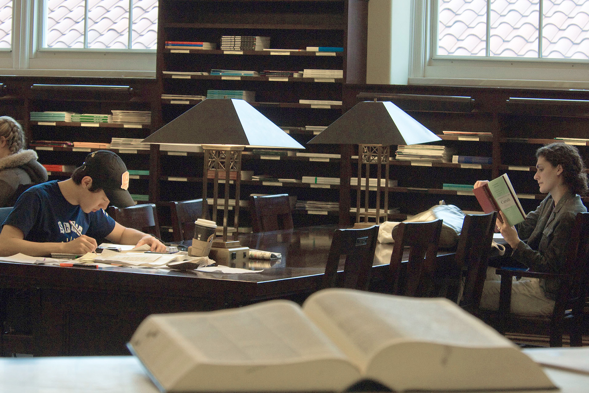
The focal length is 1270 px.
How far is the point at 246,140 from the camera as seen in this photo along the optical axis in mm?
4652

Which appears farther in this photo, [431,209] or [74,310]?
[431,209]

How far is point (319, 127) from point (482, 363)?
9.65 meters

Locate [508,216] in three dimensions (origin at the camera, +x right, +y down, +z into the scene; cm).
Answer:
(108, 10, 639)

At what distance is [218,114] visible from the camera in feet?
16.0

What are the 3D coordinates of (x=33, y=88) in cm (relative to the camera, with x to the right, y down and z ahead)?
(-243, -100, 1177)

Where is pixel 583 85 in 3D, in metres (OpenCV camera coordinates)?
(2.48, -0.95, 10.90)

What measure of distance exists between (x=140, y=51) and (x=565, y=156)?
21.7 ft

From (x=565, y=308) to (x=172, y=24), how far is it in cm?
625

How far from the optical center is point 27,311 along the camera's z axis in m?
4.78

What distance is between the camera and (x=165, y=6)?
11.4m

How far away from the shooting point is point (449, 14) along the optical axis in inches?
464

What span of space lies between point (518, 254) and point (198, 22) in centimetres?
599

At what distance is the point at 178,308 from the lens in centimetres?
409

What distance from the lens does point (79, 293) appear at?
4297 millimetres

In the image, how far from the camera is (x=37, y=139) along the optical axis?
12453mm

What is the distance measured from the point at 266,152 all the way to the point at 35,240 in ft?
19.2

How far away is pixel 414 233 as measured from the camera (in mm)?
4707

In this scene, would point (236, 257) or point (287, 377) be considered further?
point (236, 257)

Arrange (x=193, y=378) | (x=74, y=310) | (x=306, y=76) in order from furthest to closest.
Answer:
1. (x=306, y=76)
2. (x=74, y=310)
3. (x=193, y=378)

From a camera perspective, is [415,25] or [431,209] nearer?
[431,209]

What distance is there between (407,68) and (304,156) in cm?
153

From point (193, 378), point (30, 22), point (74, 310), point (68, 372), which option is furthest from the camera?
point (30, 22)
